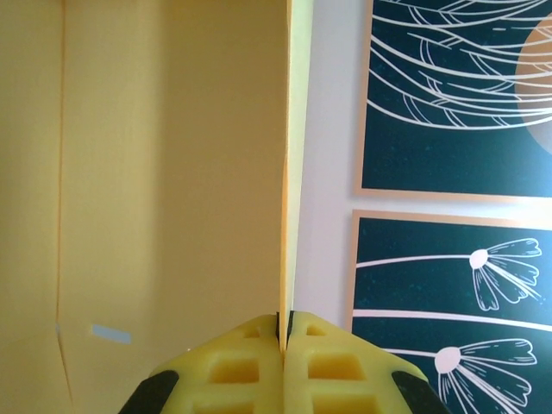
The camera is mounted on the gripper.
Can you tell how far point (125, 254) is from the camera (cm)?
18.6 cm
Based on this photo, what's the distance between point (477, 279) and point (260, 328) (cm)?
48.5 cm
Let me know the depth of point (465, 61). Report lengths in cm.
47.5 cm
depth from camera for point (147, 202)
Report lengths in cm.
18.6 cm
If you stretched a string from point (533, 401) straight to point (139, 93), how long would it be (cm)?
58.9 cm
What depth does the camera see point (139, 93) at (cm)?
18.2 cm
